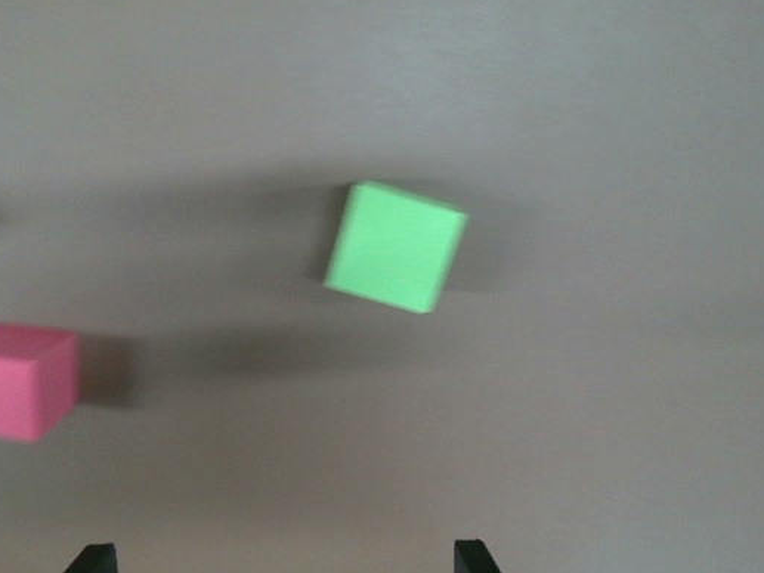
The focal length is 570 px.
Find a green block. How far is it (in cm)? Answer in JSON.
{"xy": [396, 245], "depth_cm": 32.6}
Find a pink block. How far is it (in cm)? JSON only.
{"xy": [8, 375], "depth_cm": 36.9}
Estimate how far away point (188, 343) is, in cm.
41.7
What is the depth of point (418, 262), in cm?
32.8
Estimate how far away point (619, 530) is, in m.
0.45
